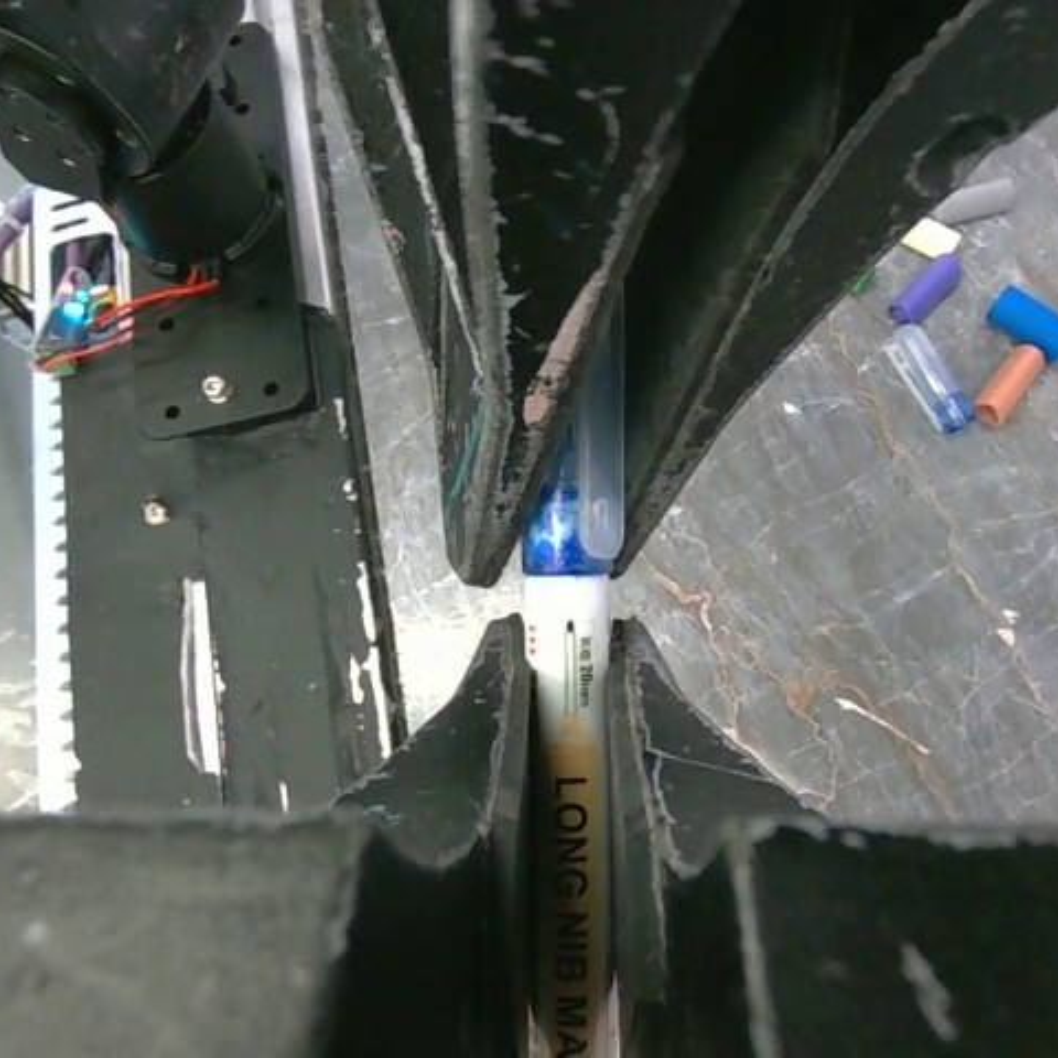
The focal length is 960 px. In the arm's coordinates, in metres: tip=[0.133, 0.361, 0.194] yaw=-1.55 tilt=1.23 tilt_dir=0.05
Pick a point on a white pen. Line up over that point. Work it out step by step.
White pen: at (576, 527)
Spot straight below the gripper: (578, 639)
Gap right in the image ≈ 0.003 m
Gap up in the image ≈ 0.006 m
Image right, in the arm's axes = (cos(yaw), sin(yaw)) = (cos(-1.55), sin(-1.55)) = (0.021, -1.000)
Image up, in the arm's axes = (-sin(yaw), cos(yaw)) = (1.000, 0.021)
Move = gap right × image right + gap up × image up = 0.003 × (0.021, -1.000) + 0.006 × (1.000, 0.021) = (0.006, -0.003) m
Target = tip + move = (0.133, 0.361) + (0.006, -0.003) = (0.139, 0.358) m
Distance to move = √(0.006² + (-0.003)²) = 0.007 m
Lined up to begin with (within 0.02 m)? 0.007 < 0.02, so yes
